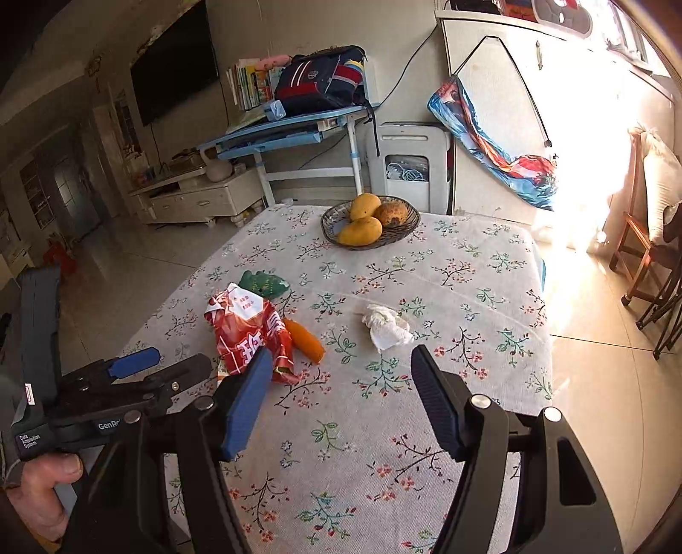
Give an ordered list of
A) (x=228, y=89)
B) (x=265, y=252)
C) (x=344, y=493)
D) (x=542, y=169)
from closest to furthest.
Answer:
(x=344, y=493) < (x=265, y=252) < (x=542, y=169) < (x=228, y=89)

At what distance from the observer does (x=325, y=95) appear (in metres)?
0.741

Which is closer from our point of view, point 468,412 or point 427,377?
point 468,412

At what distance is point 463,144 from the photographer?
809 mm

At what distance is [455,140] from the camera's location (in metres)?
0.853

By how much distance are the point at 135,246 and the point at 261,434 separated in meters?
2.467

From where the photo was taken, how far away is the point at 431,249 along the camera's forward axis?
332 millimetres

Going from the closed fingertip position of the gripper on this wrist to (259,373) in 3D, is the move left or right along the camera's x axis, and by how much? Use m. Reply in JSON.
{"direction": "left", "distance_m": 0.033}

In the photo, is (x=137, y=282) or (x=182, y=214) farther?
(x=182, y=214)

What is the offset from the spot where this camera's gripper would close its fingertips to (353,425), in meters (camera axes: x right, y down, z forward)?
(0.008, 0.071, 0.053)

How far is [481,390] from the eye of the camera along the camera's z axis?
179mm

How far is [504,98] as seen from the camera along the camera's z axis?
630 millimetres

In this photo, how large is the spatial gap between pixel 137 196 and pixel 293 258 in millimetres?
2523

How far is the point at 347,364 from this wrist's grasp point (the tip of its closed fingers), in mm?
104

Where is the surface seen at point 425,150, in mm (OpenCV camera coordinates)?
(346, -557, 935)

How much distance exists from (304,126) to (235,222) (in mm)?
813

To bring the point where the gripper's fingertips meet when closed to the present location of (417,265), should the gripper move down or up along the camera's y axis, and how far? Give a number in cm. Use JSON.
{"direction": "up", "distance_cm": 6.2}

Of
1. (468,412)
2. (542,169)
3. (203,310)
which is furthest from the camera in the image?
(542,169)

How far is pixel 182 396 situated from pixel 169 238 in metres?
1.954

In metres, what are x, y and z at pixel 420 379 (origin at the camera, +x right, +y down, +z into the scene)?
(0.032, 0.038, 0.099)

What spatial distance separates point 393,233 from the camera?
0.349 m

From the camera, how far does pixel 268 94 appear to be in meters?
1.088

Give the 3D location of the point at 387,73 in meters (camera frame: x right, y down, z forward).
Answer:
(0.220, -1.007, 0.927)

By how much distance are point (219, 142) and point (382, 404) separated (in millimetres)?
1302

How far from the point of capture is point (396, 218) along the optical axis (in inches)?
14.20

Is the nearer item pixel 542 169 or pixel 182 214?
pixel 542 169
